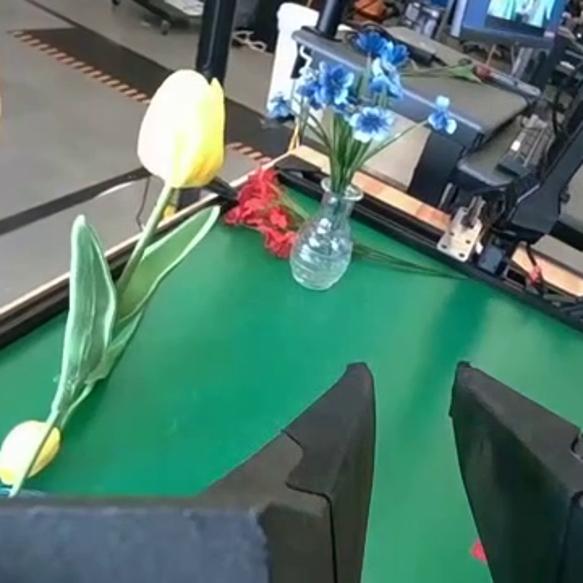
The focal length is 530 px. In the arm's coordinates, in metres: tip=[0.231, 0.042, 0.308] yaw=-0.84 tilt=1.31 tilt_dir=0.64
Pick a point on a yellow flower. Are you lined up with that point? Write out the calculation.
Yellow flower: at (182, 123)
Going straight down, the gripper lands: below the picture
Error right in the picture: about -0.084 m
Error up in the picture: about 0.126 m
Picture right, in the arm's axes = (cos(yaw), sin(yaw)) = (cos(-0.84), sin(-0.84)) = (0.667, -0.745)
Picture up, in the arm's axes = (-sin(yaw), cos(yaw)) = (0.745, 0.667)
Move = error right * picture right + error up * picture up = -0.084 * (0.667, -0.745) + 0.126 * (0.745, 0.667) = (0.038, 0.147) m
Target = tip + move = (0.231, 0.042) + (0.038, 0.147) = (0.269, 0.189) m
Length of the move = sqrt(0.038^2 + 0.147^2) = 0.152 m
Lined up (within 0.02 m)? 0.152 >= 0.02, so no
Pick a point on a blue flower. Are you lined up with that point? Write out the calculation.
Blue flower: at (373, 120)
Going straight down, the gripper lands: below the picture
Error right in the picture: about 0.010 m
Error up in the picture: about 0.355 m
Picture right, in the arm's axes = (cos(yaw), sin(yaw)) = (cos(-0.84), sin(-0.84)) = (0.667, -0.745)
Picture up, in the arm's axes = (-sin(yaw), cos(yaw)) = (0.745, 0.667)
Move = error right * picture right + error up * picture up = 0.010 * (0.667, -0.745) + 0.355 * (0.745, 0.667) = (0.271, 0.229) m
Target = tip + move = (0.231, 0.042) + (0.271, 0.229) = (0.502, 0.271) m
Length of the move = sqrt(0.271^2 + 0.229^2) = 0.355 m
Lined up (within 0.02 m)? 0.355 >= 0.02, so no
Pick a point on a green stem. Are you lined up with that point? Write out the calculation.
Green stem: at (146, 237)
Going straight down, the gripper lands: below the picture
Error right in the picture: about -0.089 m
Error up in the picture: about 0.118 m
Picture right, in the arm's axes = (cos(yaw), sin(yaw)) = (cos(-0.84), sin(-0.84)) = (0.667, -0.745)
Picture up, in the arm's axes = (-sin(yaw), cos(yaw)) = (0.745, 0.667)
Move = error right * picture right + error up * picture up = -0.089 * (0.667, -0.745) + 0.118 * (0.745, 0.667) = (0.029, 0.145) m
Target = tip + move = (0.231, 0.042) + (0.029, 0.145) = (0.260, 0.187) m
Length of the move = sqrt(0.029^2 + 0.145^2) = 0.148 m
Lined up (within 0.02 m)? 0.148 >= 0.02, so no
